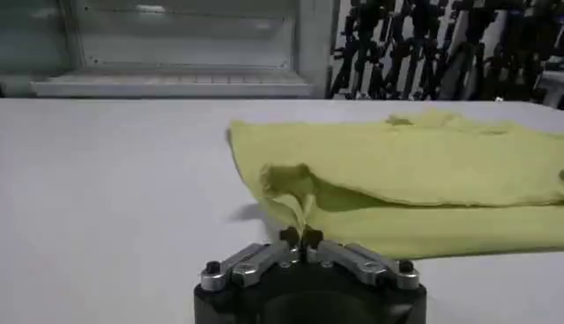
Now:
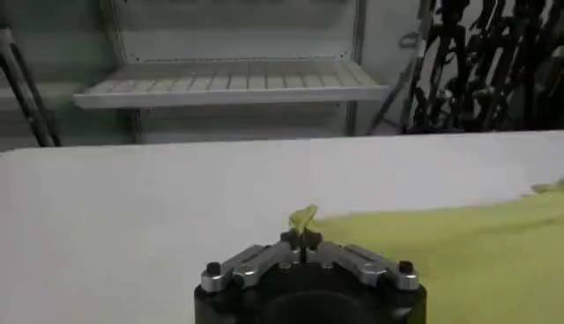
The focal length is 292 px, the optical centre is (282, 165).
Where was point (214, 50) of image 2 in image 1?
[169, 56]
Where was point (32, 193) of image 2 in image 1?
out of view
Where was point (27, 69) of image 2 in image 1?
out of view
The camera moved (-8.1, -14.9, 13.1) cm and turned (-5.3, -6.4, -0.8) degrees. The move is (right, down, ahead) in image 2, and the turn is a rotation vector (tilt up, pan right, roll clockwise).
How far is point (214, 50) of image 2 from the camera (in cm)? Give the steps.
Same point in image 1: (169, 56)
Lens distortion: small
With the camera's turn undone = (169, 56) rotated by (5.3, 6.4, 0.8) degrees = (203, 27)
Disparity in y = 27 − 50 = -23 px
Pixels from centre = 27 − 165 = -138 px
Depth = (focal length × move down − pixels from centre × move ahead) / disparity = (292 × (-14.9) − (-138) × 13.1) / (-23) = (-4350.8 − (-1807.8)) / (-23) = -2543 / (-23) = 110.6 cm
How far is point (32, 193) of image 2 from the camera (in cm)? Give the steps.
Same point in image 1: out of view, so can't triangulate
Depth by eye ≈ 32.4 cm
